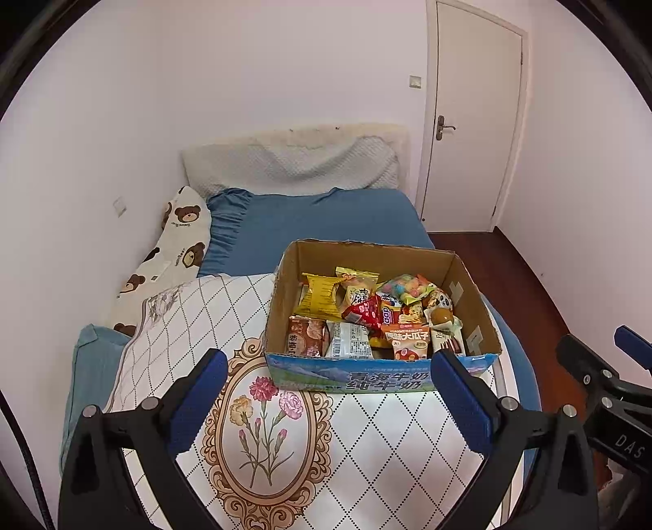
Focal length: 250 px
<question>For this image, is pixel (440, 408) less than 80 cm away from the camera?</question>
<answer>yes</answer>
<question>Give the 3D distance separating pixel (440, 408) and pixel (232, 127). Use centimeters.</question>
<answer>176 cm</answer>
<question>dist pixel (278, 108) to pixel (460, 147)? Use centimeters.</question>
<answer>131 cm</answer>
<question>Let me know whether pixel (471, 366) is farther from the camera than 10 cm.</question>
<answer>yes</answer>
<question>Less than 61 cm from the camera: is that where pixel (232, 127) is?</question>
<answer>no</answer>
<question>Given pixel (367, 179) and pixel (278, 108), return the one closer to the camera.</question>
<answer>pixel (278, 108)</answer>
